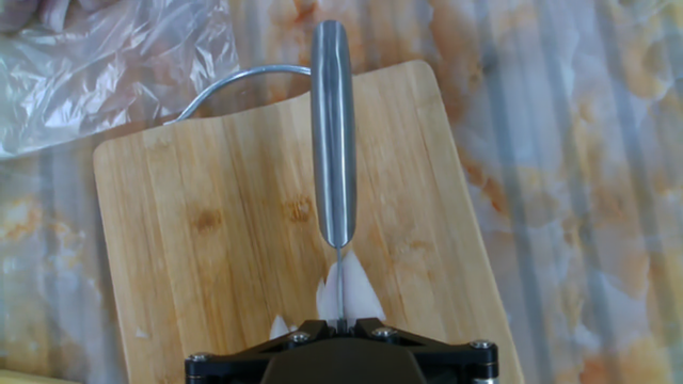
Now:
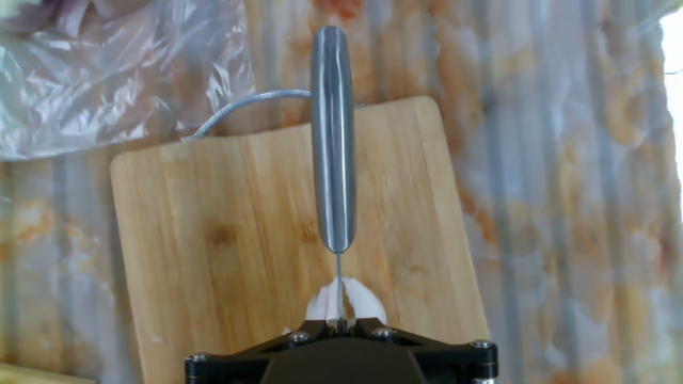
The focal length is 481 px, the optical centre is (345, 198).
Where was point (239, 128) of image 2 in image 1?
[222, 106]
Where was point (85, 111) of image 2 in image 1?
[68, 101]
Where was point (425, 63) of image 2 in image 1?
[417, 27]
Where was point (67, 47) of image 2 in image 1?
[52, 42]
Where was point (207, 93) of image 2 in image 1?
[191, 76]
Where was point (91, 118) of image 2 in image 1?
[73, 109]
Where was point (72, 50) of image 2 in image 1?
[56, 44]
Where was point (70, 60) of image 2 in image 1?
[54, 52]
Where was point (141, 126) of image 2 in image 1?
[123, 113]
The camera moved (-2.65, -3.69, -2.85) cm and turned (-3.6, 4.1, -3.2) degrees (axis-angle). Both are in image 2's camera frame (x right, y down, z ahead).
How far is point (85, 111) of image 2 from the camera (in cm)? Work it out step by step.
Match in image 1: (68, 101)
Lens distortion: small
Without the rotation = (68, 101) rotated by (3.6, -4.1, 3.2) degrees = (22, 46)
Parallax in y = 46 - 111 = -65 px
Pixels from centre = 46 - 198 = -152 px
Depth = (focal length * move down - pixels from centre * move ahead) / parallax = (481 * (-3.69) - (-152) * (-2.85)) / (-65) = (-1774.89 - 433.2) / (-65) = -2208.09 / (-65) = 34.0 cm
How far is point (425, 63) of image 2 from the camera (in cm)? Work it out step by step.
Match in image 1: (417, 27)
Lens distortion: small
Without the rotation = (417, 27) rotated by (3.6, -4.1, 3.2) degrees = (394, -3)
Parallax in y = -3 - 63 = -66 px
Pixels from centre = -3 - 198 = -201 px
Depth = (focal length * move down - pixels from centre * move ahead) / parallax = (481 * (-3.69) - (-201) * (-2.85)) / (-66) = (-1774.89 - 572.85) / (-66) = -2347.74 / (-66) = 35.6 cm
